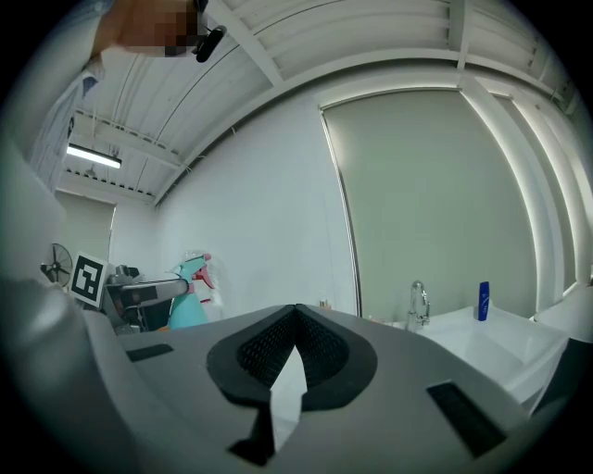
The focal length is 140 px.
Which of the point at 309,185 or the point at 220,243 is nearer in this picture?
the point at 309,185

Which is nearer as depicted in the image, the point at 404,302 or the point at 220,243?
the point at 404,302

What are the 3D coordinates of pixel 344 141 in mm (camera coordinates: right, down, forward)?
(371, -751, 947)

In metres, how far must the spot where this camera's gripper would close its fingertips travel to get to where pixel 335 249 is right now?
0.64

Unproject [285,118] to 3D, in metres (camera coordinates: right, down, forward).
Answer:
(-0.102, -1.079, 1.048)

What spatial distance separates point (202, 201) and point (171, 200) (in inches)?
68.17

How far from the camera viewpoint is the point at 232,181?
1236 millimetres

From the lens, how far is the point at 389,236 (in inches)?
29.24

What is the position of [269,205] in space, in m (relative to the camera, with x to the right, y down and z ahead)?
(-0.197, -0.222, 0.963)

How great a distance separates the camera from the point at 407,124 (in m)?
0.72

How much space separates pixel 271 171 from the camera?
1002mm

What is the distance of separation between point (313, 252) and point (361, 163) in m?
0.71

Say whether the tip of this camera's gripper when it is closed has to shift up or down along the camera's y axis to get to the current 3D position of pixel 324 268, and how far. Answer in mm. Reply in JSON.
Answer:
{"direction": "down", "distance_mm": 120}

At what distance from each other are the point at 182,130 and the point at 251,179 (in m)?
1.60

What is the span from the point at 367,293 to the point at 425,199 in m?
0.68

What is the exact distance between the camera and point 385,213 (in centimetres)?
76.7

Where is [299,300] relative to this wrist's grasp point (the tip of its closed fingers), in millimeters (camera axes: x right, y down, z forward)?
(22, 315, 653)

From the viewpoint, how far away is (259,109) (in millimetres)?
1263

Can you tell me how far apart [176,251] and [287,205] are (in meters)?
2.06

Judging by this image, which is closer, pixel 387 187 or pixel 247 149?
pixel 387 187

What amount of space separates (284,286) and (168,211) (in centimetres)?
322.1

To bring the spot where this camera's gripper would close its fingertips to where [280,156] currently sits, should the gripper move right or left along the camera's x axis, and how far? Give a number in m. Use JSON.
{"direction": "left", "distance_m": 0.122}

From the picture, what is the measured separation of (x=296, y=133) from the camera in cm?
95.9

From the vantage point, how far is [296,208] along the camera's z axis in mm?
854

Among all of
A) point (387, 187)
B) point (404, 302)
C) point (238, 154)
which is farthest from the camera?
point (238, 154)

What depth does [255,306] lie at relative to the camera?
0.90 m

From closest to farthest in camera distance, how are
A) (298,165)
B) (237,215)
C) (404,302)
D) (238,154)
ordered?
(404,302) → (298,165) → (237,215) → (238,154)
